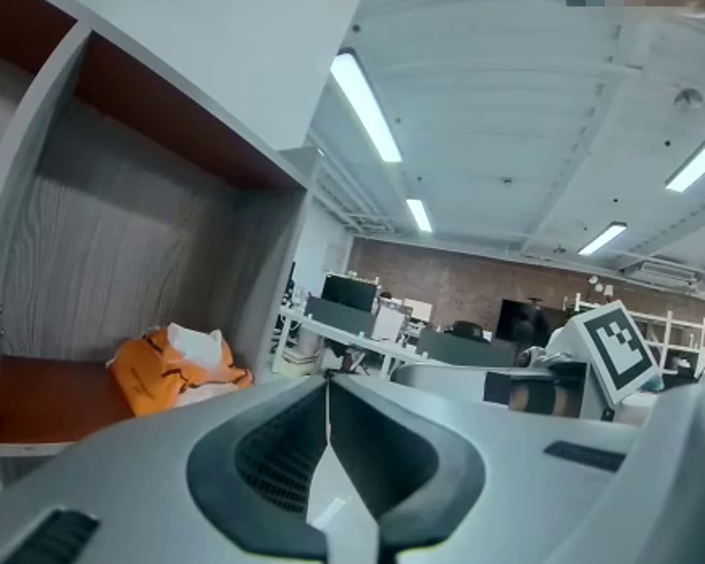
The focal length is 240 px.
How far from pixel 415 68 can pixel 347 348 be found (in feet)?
9.538

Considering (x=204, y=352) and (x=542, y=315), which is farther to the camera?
(x=542, y=315)

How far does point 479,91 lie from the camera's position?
5.078 ft

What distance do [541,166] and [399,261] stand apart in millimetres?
3317

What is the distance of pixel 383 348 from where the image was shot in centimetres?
227.3

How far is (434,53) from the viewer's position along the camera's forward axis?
51.65 inches

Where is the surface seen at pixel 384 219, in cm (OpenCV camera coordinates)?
(65.2, -122.3, 469.6)

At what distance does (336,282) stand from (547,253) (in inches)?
161.57

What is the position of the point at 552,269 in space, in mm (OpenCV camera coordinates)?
(3886, -134, 4066)

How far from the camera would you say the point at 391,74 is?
1.609 m

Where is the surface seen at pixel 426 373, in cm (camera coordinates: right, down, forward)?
(5.0, 6.1, 15.9)

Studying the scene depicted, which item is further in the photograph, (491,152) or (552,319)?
(552,319)

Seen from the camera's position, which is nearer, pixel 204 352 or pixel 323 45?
pixel 204 352

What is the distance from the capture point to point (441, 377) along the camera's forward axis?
15.3 cm

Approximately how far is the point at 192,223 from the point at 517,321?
16.928ft

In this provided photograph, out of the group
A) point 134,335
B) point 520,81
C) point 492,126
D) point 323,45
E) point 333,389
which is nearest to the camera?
point 333,389

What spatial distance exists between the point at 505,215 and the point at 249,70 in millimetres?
4323

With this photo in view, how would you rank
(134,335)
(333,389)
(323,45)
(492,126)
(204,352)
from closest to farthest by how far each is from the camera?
(333,389), (204,352), (134,335), (323,45), (492,126)

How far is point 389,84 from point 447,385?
2.398 m

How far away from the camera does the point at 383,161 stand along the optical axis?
2.952 meters

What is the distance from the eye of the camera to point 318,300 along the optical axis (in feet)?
8.886

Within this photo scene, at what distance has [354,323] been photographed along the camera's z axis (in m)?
2.525

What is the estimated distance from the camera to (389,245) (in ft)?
17.392
